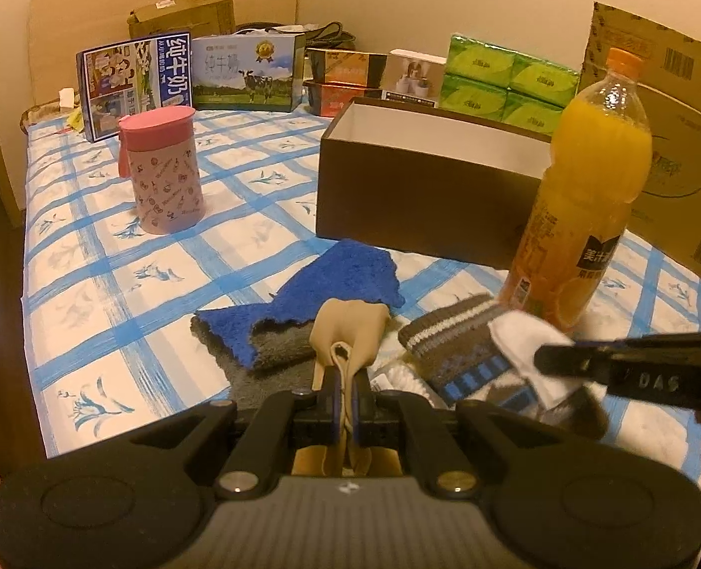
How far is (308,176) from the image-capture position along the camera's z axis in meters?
0.55

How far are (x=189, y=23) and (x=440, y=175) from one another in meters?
1.36

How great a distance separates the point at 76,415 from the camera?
0.21m

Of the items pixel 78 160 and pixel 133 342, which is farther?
pixel 78 160

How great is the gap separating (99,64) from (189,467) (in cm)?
88.5

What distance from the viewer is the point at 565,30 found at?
33.03 inches

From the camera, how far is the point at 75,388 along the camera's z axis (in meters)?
0.23

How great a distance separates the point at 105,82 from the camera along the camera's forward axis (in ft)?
1.97

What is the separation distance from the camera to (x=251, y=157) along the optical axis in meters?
0.59

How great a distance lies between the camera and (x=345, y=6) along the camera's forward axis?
1.36 m

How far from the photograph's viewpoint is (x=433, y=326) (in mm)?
245

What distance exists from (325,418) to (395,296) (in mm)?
208

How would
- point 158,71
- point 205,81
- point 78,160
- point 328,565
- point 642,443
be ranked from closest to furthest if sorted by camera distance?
point 328,565 < point 642,443 < point 78,160 < point 158,71 < point 205,81

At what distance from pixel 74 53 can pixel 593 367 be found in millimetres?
1715

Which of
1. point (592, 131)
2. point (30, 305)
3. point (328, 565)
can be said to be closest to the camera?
point (328, 565)

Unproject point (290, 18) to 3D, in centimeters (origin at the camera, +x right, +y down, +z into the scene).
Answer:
(-31.2, -139.1, 156.2)

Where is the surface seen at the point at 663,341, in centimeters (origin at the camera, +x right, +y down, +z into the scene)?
(20.3, 3.7, 17.5)

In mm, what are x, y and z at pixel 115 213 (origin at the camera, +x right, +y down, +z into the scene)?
(-319, -97, 427)

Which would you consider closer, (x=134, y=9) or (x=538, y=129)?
(x=538, y=129)

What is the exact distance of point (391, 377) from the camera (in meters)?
0.22

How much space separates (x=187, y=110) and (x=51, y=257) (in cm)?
24.5

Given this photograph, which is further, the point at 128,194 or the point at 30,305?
the point at 128,194

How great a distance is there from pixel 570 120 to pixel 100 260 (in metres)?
0.47
